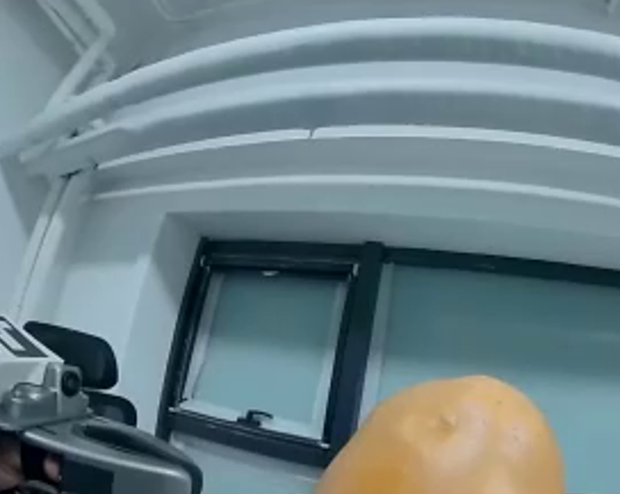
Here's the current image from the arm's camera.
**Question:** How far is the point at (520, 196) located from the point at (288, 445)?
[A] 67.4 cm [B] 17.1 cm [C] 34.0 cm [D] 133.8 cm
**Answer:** [D] 133.8 cm

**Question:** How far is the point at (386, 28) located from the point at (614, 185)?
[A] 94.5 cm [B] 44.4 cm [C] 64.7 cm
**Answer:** [A] 94.5 cm

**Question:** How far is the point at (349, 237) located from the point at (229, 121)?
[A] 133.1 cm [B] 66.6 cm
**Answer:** [B] 66.6 cm

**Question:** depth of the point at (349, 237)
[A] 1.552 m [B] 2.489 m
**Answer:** [A] 1.552 m

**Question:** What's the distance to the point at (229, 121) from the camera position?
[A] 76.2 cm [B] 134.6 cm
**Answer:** [B] 134.6 cm

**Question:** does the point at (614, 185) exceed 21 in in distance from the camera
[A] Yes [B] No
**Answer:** [A] Yes

